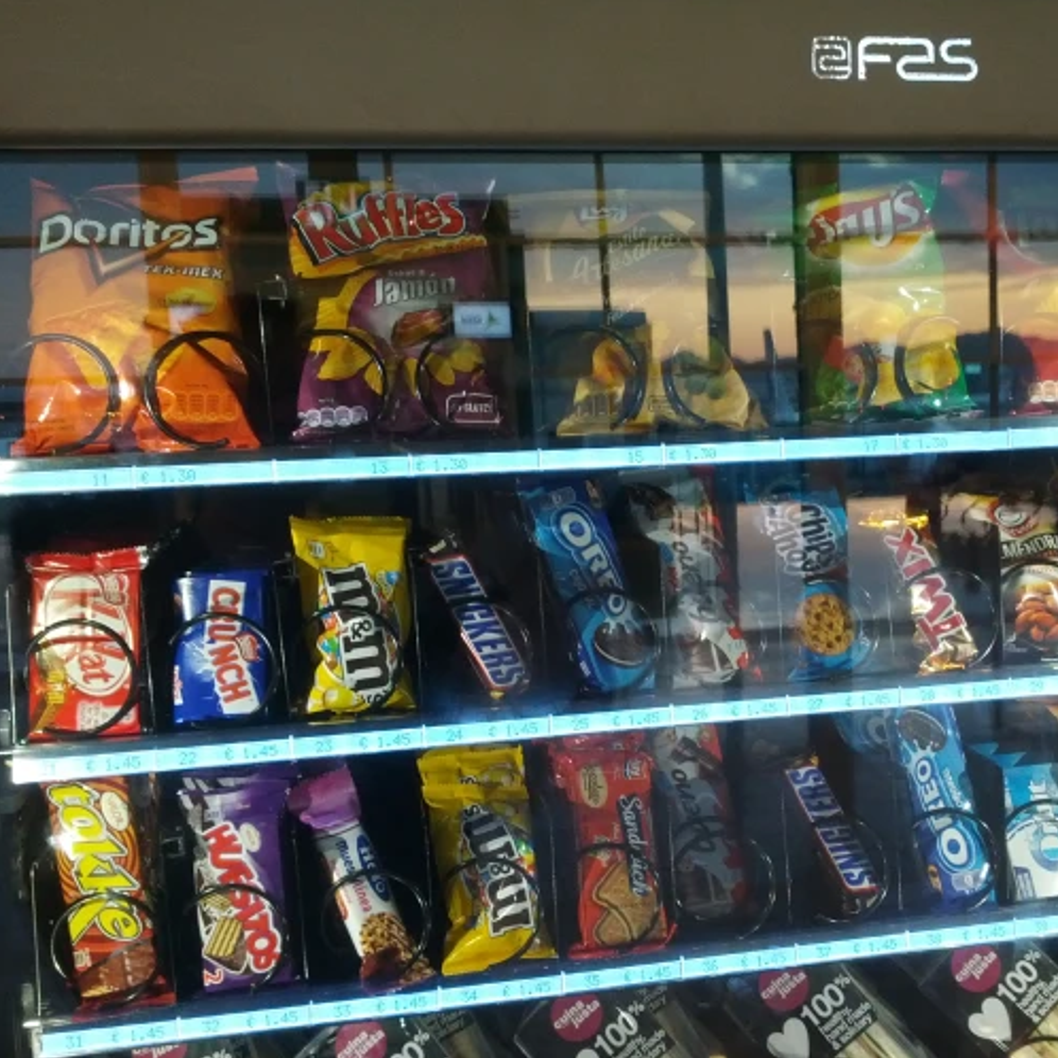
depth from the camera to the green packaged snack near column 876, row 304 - 5 ft.
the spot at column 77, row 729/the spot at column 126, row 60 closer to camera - The spot at column 126, row 60.
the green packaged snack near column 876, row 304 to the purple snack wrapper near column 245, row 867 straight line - 2 ft.
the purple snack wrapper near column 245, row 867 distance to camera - 5 ft.
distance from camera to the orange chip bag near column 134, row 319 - 4 ft.
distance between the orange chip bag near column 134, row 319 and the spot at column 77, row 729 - 1 ft.
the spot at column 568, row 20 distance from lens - 4 ft.
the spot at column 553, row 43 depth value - 4 ft.
